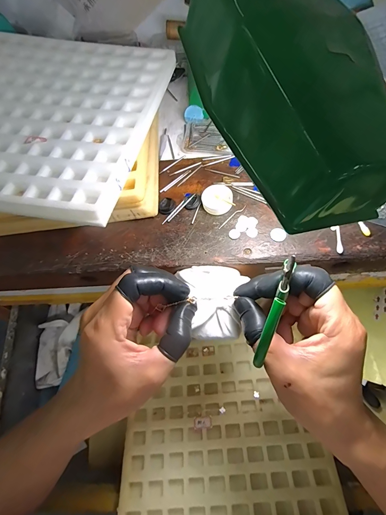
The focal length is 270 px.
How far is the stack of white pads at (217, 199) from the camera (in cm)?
29.3
